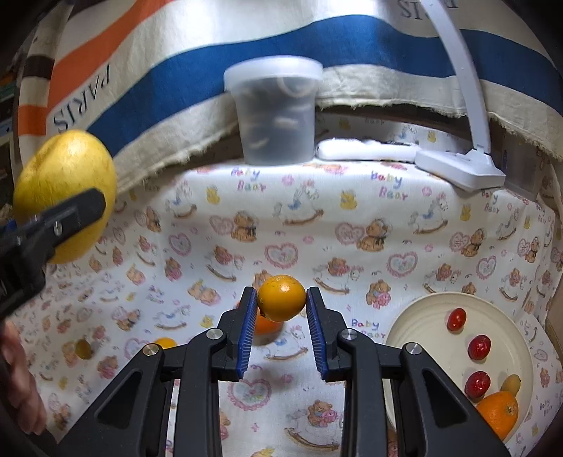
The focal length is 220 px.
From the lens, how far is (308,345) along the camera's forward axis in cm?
18.7

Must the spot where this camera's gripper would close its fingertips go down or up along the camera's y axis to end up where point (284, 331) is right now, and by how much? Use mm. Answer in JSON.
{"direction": "down", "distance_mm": 59}

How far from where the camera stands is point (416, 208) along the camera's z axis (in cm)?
17.5

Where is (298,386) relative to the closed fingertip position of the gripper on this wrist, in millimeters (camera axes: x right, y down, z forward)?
(13, 88, 20)

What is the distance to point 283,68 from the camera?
0.485 ft

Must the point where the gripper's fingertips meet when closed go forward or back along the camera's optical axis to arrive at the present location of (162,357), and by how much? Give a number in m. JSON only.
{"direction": "back", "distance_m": 0.069}

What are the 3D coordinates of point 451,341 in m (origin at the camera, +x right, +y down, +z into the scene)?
(0.177, 0.109, 0.153)

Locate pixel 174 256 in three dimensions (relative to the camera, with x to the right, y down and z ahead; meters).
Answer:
(-0.144, 0.026, 0.265)

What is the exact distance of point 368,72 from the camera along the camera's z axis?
6.29 inches

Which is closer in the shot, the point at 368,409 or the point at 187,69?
the point at 368,409

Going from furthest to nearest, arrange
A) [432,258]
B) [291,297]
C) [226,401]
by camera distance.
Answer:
[432,258], [226,401], [291,297]

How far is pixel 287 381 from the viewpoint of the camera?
0.154 metres

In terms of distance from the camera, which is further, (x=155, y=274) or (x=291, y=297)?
(x=155, y=274)

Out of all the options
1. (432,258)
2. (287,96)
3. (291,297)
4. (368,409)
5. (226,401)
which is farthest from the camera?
(432,258)

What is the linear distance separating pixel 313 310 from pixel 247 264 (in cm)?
16.1

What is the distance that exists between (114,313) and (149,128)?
234 mm

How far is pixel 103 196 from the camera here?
0.088m

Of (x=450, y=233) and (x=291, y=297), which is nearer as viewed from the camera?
(x=291, y=297)

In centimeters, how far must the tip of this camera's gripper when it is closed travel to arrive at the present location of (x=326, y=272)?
11.1

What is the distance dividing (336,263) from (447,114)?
251mm

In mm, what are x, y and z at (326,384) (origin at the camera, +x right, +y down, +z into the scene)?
(38, 124, 149)

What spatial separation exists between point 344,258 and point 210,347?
17.6 cm

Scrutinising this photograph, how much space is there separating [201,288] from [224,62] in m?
0.275

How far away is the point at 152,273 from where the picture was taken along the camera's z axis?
27.7cm

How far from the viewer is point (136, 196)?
236 millimetres

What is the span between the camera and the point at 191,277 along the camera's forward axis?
10.47 inches

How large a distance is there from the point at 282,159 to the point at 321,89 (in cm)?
10.1
